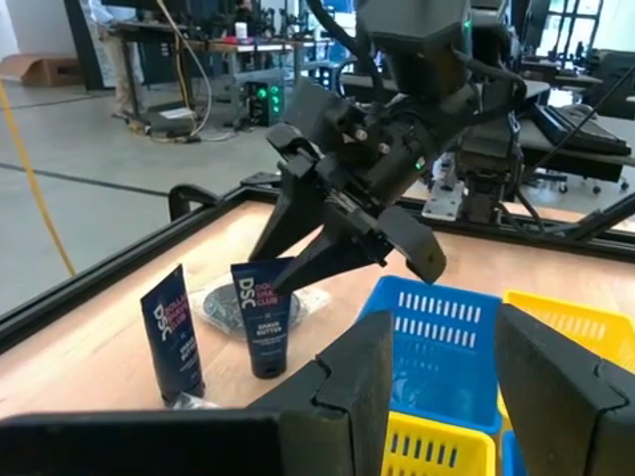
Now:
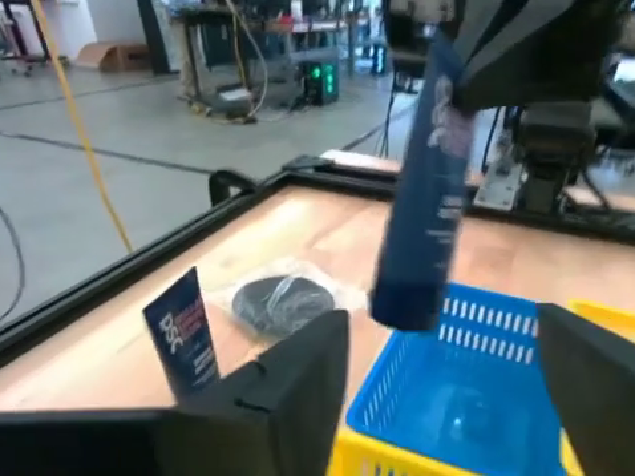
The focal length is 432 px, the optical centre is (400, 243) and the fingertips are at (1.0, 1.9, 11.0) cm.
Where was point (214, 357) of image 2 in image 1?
[196, 346]
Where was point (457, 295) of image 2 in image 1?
[411, 290]
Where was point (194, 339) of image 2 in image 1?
[180, 329]
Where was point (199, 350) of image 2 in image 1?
[185, 339]
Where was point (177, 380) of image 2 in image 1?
[164, 367]
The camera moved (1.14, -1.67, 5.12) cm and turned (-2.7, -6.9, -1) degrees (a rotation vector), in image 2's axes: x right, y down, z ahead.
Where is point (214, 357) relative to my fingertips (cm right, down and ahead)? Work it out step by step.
Match in image 1: (196, 346)
Lens distortion: small
Corrected for the turn = (196, 346) rotated by (2.7, 6.9, 1) degrees = (257, 317)
Shift in x = 257 - 214 = 43 px
Pixels from centre = 257 - 400 = -143 px
Depth = (focal length * move right - pixels from centre * move ahead) / shift = (432 * 1.14 - (-143) * 5.12) / 43 = (492.48 - (-732.16)) / 43 = 1224.64 / 43 = 28.5 cm
Right of the camera = (x - centre x) * depth / focal length = (214 - 400) * 28.5 / 432 = -12.3 cm
Down from the camera = (y - centre y) * depth / focal length = (357 - 243) * 28.5 / 432 = 7.5 cm
From the fingertips = (right, down, depth) - fingertips = (-12.3, 7.5, 28.5) - (1.0, 1.9, 11.0) = (-13.3, 5.6, 17.5) cm
Between the fingers? no
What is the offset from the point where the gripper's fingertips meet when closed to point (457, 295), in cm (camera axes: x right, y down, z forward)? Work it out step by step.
Match in image 1: (411, 290)
Lens distortion: small
Corrected for the turn = (411, 290) rotated by (2.7, 6.9, 1) degrees = (463, 270)
Shift in y = 270 - 295 = -25 px
Pixels from centre = 270 - 243 = 27 px
Depth = (focal length * move down - pixels from centre * move ahead) / shift = (432 * (-1.67) - 27 * 5.12) / (-25) = (-721.44 - 138.24) / (-25) = -859.68 / (-25) = 34.4 cm
Right of the camera = (x - centre x) * depth / focal length = (457 - 400) * 34.4 / 432 = 4.5 cm
Down from the camera = (y - centre y) * depth / focal length = (295 - 243) * 34.4 / 432 = 4.1 cm
From the fingertips = (right, down, depth) - fingertips = (4.5, 4.1, 34.4) - (1.0, 1.9, 11.0) = (3.5, 2.2, 23.4) cm
Between the fingers? no
